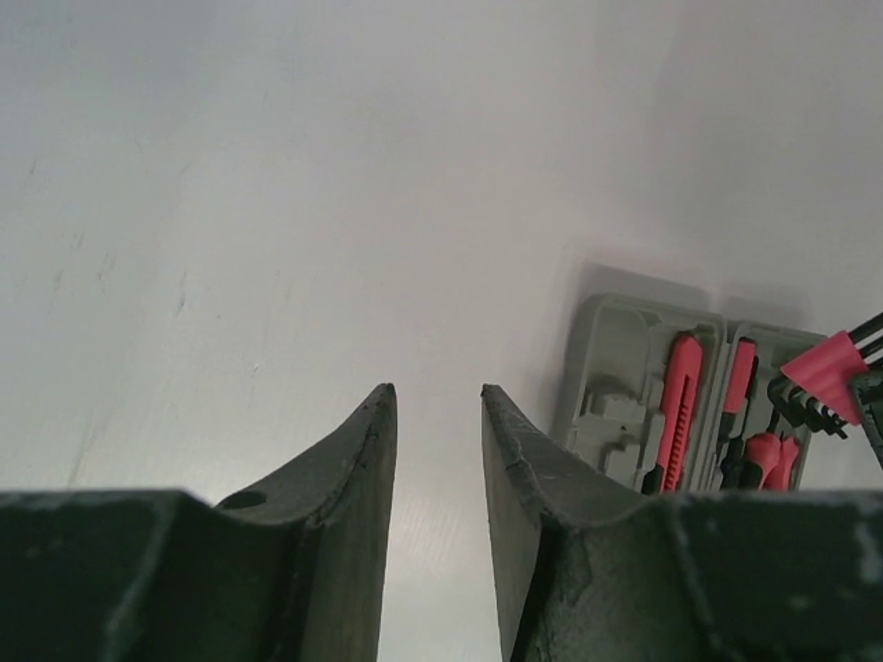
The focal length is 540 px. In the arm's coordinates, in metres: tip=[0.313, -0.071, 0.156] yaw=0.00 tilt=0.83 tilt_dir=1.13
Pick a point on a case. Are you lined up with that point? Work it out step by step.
Case: pixel (614, 424)
Where the gripper would land if lowered vertically: (324, 331)
Error right in the image ≈ 0.188 m
Error up in the image ≈ -0.074 m
Image right, in the arm's axes = (cos(yaw), sin(yaw)) = (cos(0.00), sin(0.00)) = (1.000, 0.000)
Image up, in the arm's axes = (-sin(yaw), cos(yaw)) = (0.000, 1.000)
Move = error right × image right + error up × image up = 0.188 × (1.000, 0.000) + (-0.074) × (0.000, 1.000) = (0.188, -0.074) m
Goal = tip + move = (0.313, -0.071) + (0.188, -0.074) = (0.501, -0.145) m
Length of the move = √(0.188² + (-0.074)²) = 0.202 m
Lined up (within 0.02 m)? 0.202 ≥ 0.02, so no
